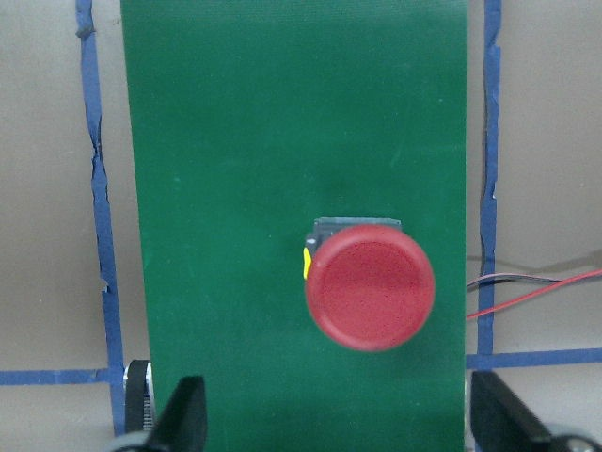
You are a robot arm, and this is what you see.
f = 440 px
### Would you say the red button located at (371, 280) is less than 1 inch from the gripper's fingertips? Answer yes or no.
no

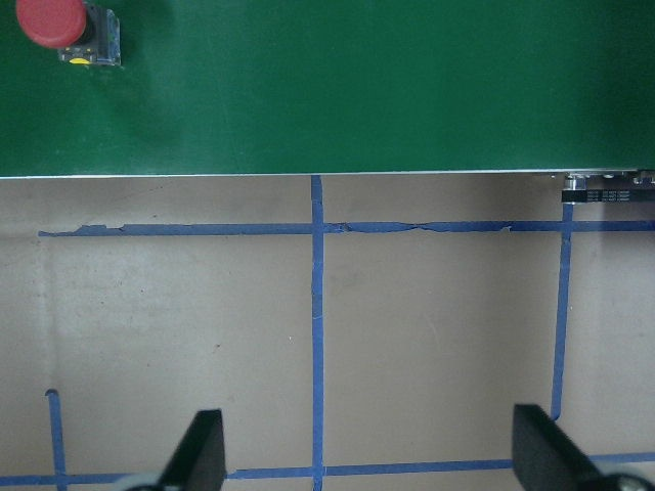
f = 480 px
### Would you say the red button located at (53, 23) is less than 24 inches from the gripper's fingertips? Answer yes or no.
yes

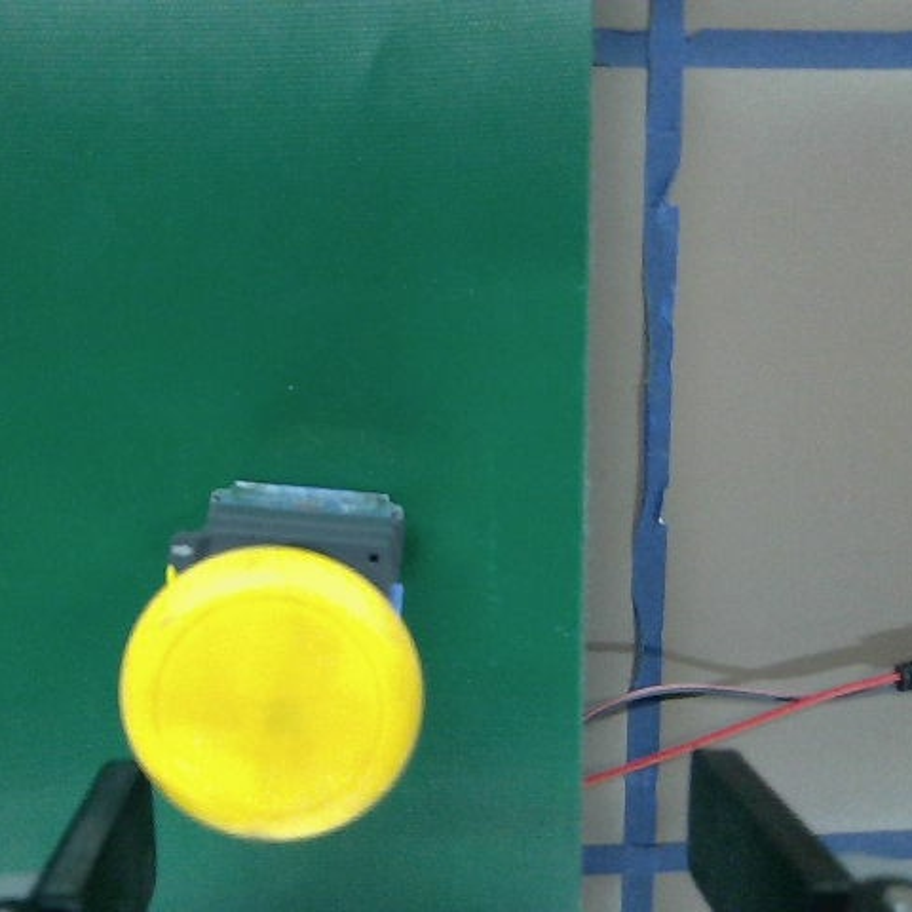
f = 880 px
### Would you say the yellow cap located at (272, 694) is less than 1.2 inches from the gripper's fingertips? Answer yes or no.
no

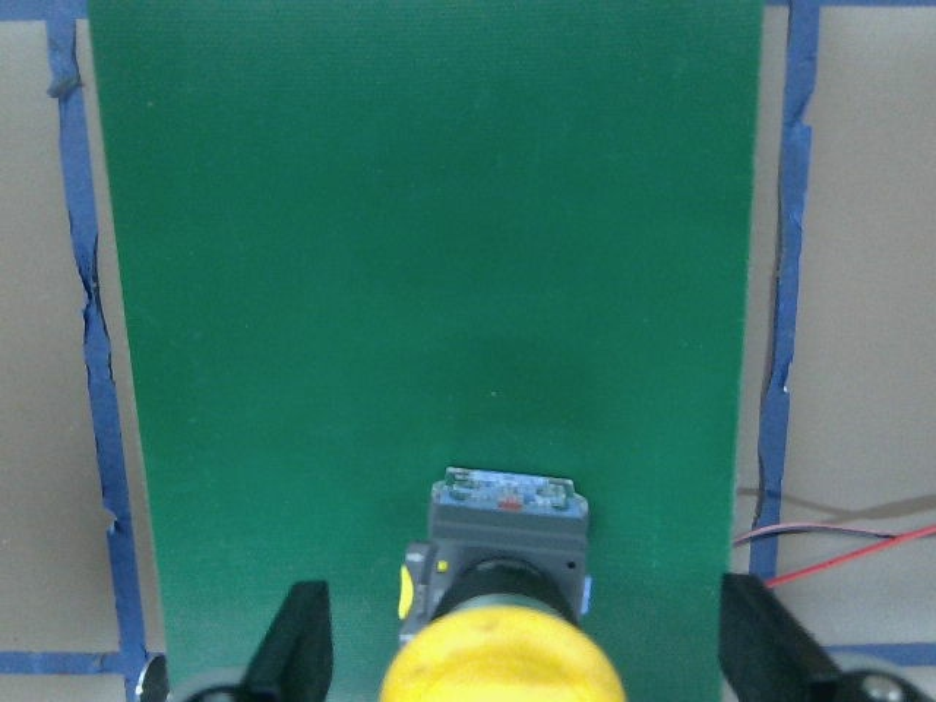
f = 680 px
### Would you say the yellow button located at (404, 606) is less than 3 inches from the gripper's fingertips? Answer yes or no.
yes

